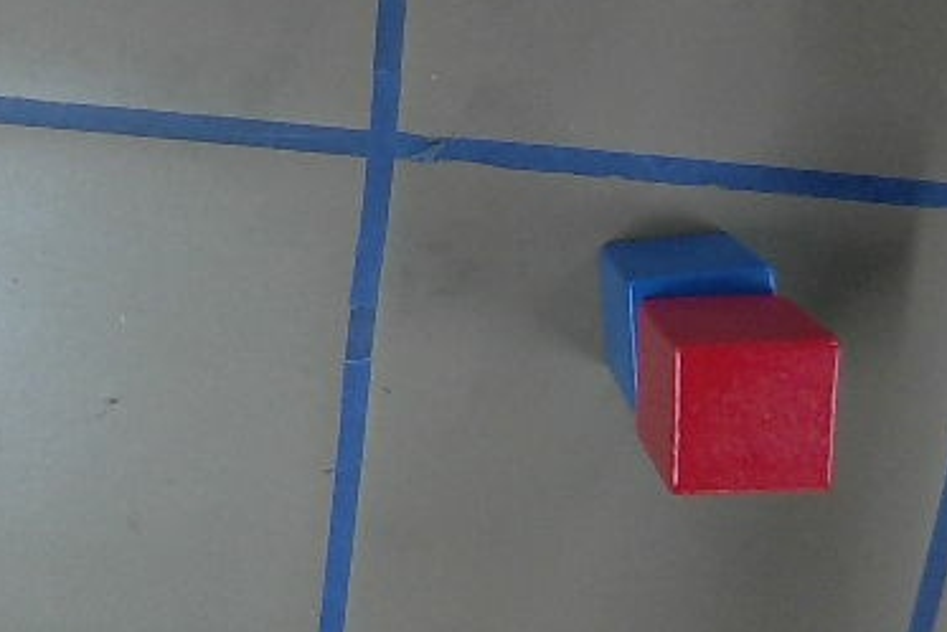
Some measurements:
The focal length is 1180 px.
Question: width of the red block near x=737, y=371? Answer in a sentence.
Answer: I'd put it at 2.3 inches.

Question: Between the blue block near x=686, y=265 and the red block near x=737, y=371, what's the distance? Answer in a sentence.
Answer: My estimate is 2.5 inches.

